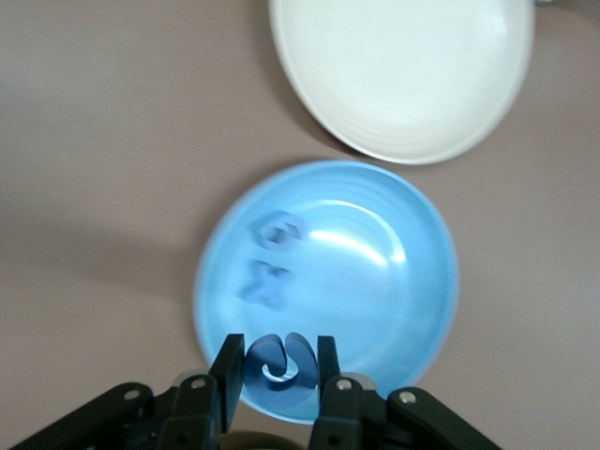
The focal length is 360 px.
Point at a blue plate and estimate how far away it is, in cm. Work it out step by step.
Pixel: (334, 248)
Endpoints: (206, 247), (457, 295)
Size in the image = √((457 - 206)² + (295 - 247)²) = 256 px
Actual size ≈ 19.8 cm
Distance from the camera = focal length · actual size / size in the image = 360 · 19.8 / 256 = 27.8 cm
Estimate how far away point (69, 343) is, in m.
0.247
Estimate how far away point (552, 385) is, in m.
0.364
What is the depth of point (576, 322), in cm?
35.9
